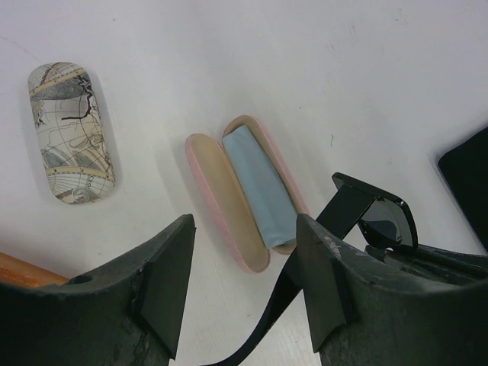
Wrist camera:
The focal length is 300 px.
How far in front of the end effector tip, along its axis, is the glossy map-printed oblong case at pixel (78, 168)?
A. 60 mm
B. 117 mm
B
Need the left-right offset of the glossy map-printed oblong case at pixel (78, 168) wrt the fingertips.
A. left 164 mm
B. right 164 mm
A
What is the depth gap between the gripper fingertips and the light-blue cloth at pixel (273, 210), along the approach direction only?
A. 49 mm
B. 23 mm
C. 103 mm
C
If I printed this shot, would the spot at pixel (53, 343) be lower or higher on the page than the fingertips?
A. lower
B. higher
A
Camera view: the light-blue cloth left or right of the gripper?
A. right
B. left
A
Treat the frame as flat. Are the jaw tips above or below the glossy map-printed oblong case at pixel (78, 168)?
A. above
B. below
B
